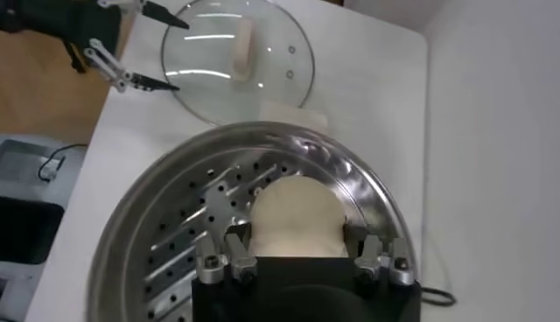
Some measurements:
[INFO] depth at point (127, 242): 10.9 inches
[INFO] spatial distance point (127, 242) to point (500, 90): 21.8 inches
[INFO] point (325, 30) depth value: 23.3 inches
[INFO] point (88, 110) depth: 45.5 inches
